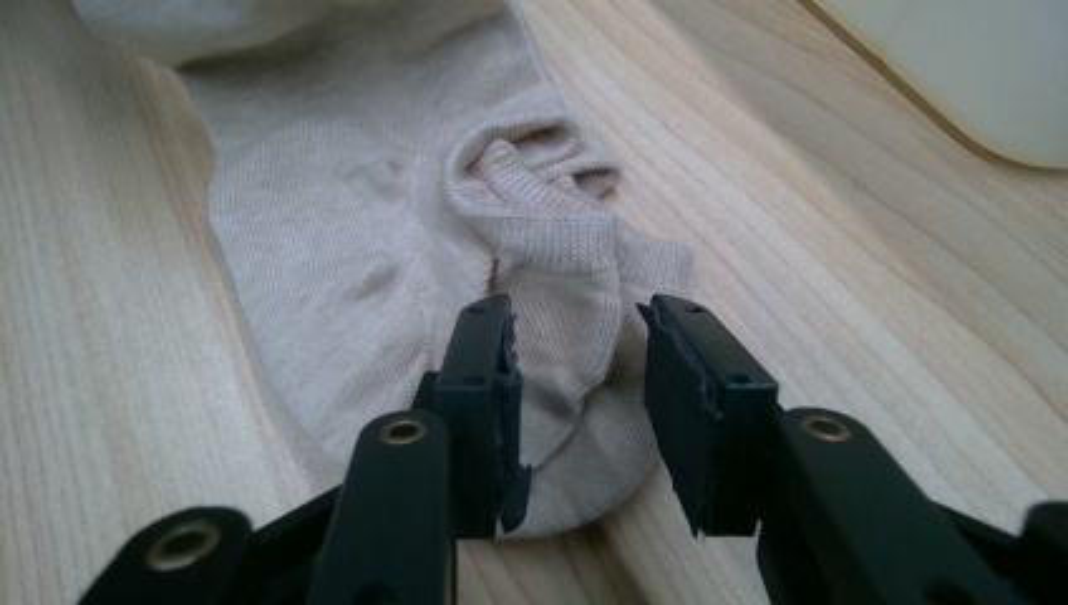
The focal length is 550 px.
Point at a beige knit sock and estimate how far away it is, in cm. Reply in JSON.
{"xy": [414, 170], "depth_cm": 12.2}
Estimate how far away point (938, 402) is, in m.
0.114
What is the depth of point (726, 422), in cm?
6.8
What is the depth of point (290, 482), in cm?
10.2
